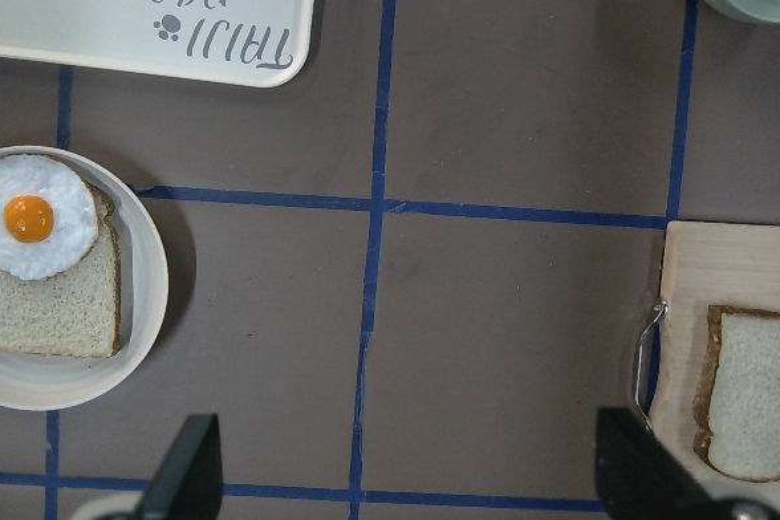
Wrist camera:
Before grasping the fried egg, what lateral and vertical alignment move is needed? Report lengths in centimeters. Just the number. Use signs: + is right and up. [-24.8, +0.7]
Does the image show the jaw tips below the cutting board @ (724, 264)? yes
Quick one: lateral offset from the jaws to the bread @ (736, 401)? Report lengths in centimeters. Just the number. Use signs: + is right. +28.6
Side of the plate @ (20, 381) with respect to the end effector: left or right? left
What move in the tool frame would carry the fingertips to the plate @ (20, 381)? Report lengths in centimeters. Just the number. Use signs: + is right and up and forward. [-27.6, -11.7, +30.7]
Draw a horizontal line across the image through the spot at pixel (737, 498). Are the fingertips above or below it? above
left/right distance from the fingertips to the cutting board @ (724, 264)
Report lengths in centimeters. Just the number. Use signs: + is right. +27.7
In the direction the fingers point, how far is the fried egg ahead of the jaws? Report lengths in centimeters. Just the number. 29.0
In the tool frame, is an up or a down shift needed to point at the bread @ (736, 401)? down
